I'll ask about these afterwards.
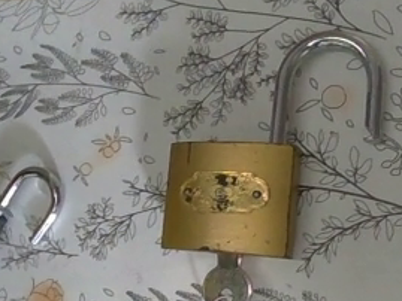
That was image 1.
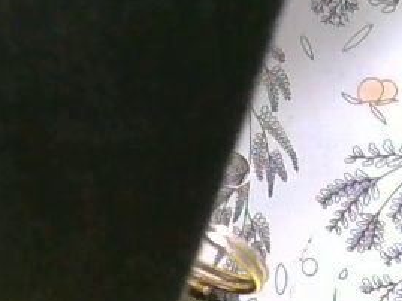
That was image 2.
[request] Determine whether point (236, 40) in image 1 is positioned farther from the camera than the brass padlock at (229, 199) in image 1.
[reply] Yes.
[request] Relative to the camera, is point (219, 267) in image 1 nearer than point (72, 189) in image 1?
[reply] Yes.
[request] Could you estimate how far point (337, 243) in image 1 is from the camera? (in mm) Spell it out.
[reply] One hundred ninety-six millimetres.
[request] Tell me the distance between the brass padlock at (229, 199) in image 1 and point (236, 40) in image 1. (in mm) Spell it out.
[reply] Sixty-seven millimetres.
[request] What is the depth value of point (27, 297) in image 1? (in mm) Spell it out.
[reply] Two hundred fifty-three millimetres.
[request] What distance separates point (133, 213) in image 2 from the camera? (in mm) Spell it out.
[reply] Thirty-seven millimetres.
